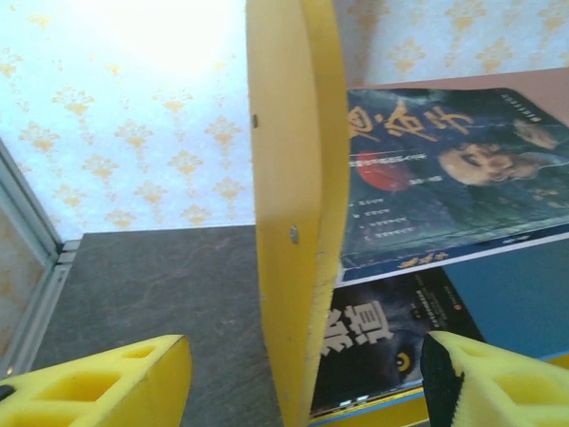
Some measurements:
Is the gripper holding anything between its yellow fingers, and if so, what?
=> Nothing is clearly held.
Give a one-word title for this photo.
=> Bookshelf
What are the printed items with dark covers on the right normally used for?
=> They are normally used for reading.
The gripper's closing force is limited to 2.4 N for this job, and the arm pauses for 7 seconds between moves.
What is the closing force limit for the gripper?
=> 2.4 N
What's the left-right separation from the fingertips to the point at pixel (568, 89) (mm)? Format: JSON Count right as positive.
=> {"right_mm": 259}
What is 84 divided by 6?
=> 84 divided by 6 is 14.
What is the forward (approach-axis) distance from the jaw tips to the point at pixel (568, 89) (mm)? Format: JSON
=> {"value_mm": 313}
